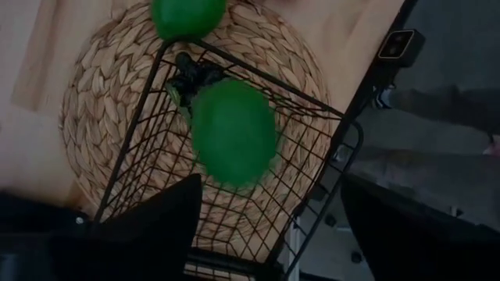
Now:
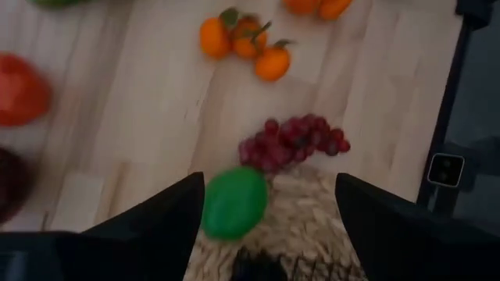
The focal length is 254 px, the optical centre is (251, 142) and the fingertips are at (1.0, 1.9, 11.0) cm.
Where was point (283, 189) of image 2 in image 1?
[242, 23]
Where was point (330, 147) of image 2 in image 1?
out of view
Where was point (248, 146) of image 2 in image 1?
out of view
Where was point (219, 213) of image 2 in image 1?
[175, 3]
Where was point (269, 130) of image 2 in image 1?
out of view
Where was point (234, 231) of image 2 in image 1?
[187, 26]
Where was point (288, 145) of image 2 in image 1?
out of view
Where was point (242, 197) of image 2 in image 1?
out of view
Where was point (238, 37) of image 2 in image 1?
out of view
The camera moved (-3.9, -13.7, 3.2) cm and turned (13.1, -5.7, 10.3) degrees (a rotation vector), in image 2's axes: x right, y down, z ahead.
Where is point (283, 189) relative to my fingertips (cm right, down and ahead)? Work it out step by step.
Same point in image 1: (242, 23)
Lens distortion: small
Corrected for the turn = (242, 23) rotated by (-13.1, 5.7, -10.3) degrees = (252, 89)
Shift in y = 89 - 189 = -100 px
Pixels from centre = 89 - 142 = -53 px
Depth = (focal length · move down - pixels from centre · move ahead) / shift = (254 · (-13.7) - (-53) · 3.2) / (-100) = (-3479.8 - (-169.6)) / (-100) = -3310.2 / (-100) = 33.1 cm
Right of the camera = (x - centre x) · depth / focal length = (283 - 251) · 33.1 / 254 = 4.2 cm
Down from the camera = (y - centre y) · depth / focal length = (189 - 142) · 33.1 / 254 = 6.1 cm
From the fingertips = (right, down, depth) - fingertips = (4.2, 6.1, 33.1) - (1.0, 1.9, 11.0) = (3.2, 4.2, 22.1) cm
Between the fingers? no
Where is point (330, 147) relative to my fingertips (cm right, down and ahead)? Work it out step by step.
Same point in image 1: out of view, so can't triangulate
Depth ≈ 30.8 cm
Right of the camera = (x - centre x) · depth / focal length = (330 - 251) · 30.8 / 254 = 9.6 cm
Down from the camera = (y - centre y) · depth / focal length = (147 - 142) · 30.8 / 254 = 0.6 cm
From the fingertips = (right, down, depth) - fingertips = (9.6, 0.6, 30.8) - (1.0, 1.9, 11.0) = (8.6, -1.3, 19.8) cm
Between the fingers? no
